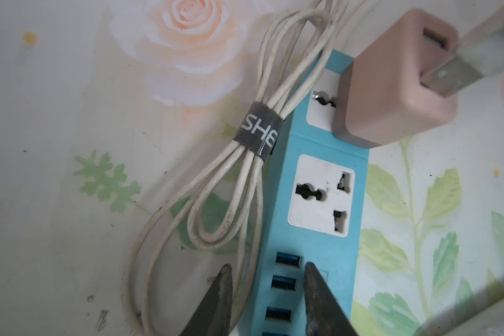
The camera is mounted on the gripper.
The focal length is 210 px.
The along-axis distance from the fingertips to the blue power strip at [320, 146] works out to 0.04 m.
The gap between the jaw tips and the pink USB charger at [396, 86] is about 0.09 m.
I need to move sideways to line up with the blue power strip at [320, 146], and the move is 0.03 m right.
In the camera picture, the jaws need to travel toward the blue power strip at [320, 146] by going up.
